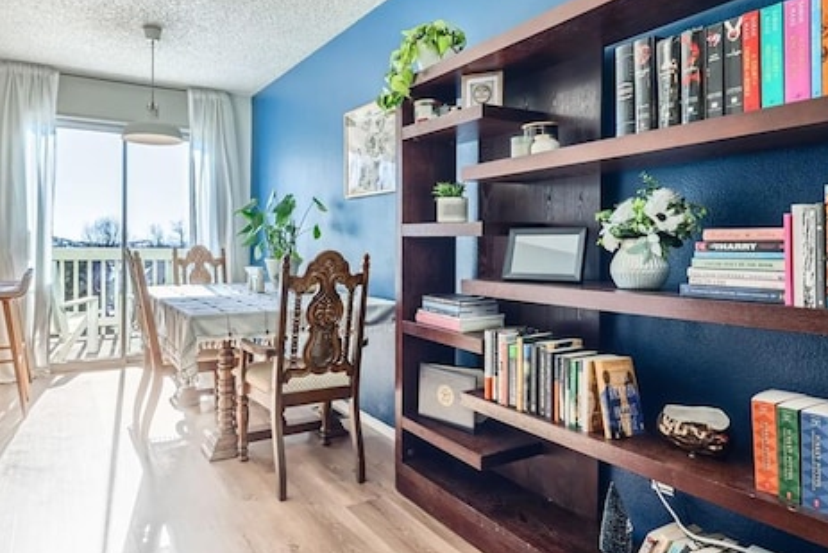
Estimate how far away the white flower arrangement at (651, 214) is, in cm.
150.1
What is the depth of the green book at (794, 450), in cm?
118.9
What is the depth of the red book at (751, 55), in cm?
128.4
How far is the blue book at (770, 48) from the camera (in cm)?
124.6
